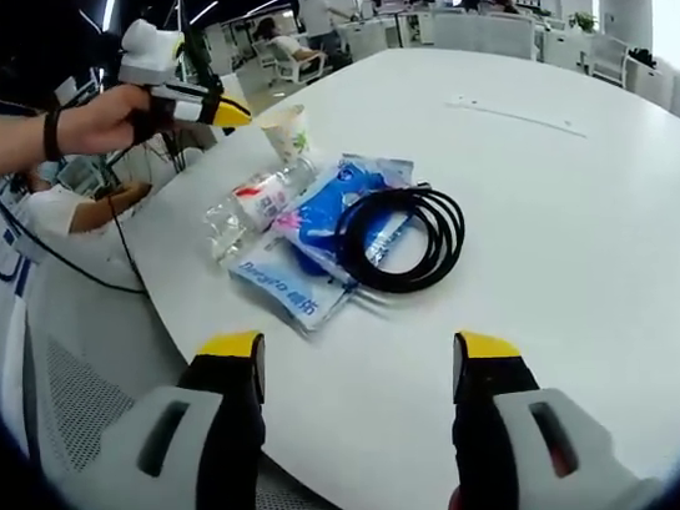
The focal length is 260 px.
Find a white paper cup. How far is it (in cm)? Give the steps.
Location: (285, 129)
Opposite edges: (269, 141), (307, 128)
Span in the image = √((307 - 269)² + (141 - 128)²) = 40 px
Real span ≈ 5.5 cm
Depth = focal length × real span / span in the image = 260 × 5.5 / 40 = 35.8 cm
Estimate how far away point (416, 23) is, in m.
4.093
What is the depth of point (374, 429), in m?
0.138
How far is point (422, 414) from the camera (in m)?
0.139
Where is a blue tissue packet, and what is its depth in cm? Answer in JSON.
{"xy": [330, 206], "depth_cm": 28.1}
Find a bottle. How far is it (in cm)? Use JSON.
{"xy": [252, 206], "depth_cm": 26.9}
